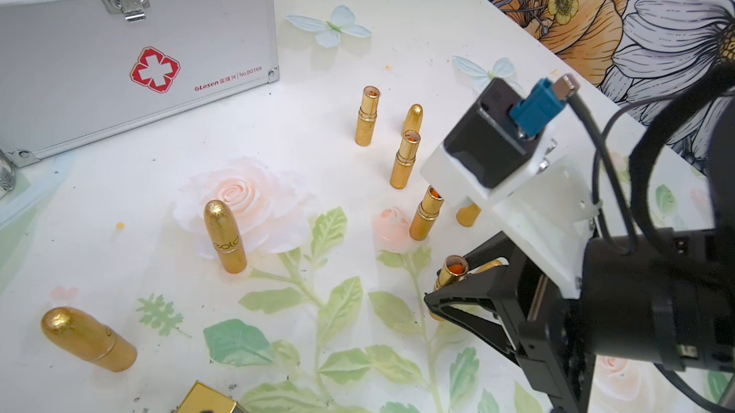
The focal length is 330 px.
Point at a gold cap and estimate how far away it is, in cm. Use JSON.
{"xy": [75, 332], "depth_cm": 17.3}
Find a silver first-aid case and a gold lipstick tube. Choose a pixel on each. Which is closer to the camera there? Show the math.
Silver first-aid case: pixel (72, 49), depth ≈ 25.1 cm
Gold lipstick tube: pixel (406, 151), depth ≈ 31.4 cm
Comparison: 25.1 < 31.4
Answer: silver first-aid case
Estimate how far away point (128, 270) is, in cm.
25.8
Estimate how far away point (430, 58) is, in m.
0.494
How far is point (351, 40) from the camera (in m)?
0.479
